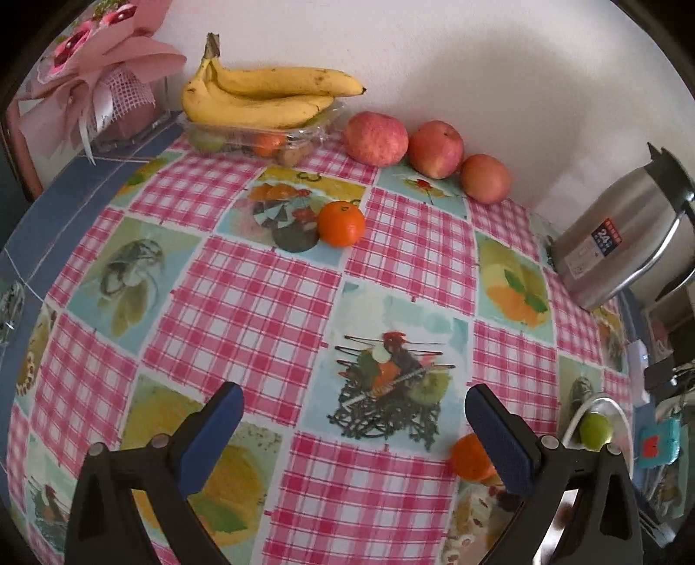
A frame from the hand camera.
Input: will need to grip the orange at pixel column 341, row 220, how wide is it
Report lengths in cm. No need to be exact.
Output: 4
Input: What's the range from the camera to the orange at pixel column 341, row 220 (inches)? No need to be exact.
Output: 8
